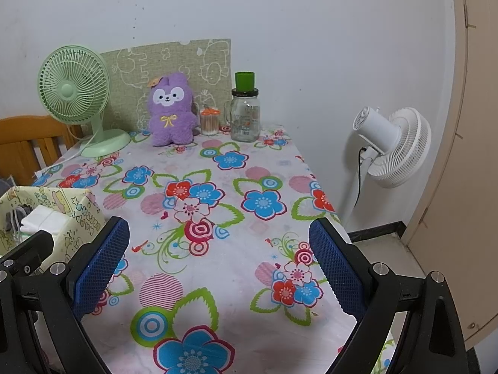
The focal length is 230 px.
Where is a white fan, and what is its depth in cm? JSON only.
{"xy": [398, 139], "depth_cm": 57.4}
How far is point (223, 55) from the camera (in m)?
0.68
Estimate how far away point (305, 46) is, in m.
0.66
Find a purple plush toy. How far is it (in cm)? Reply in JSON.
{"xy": [173, 122], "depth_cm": 62.7}
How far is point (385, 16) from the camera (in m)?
0.57
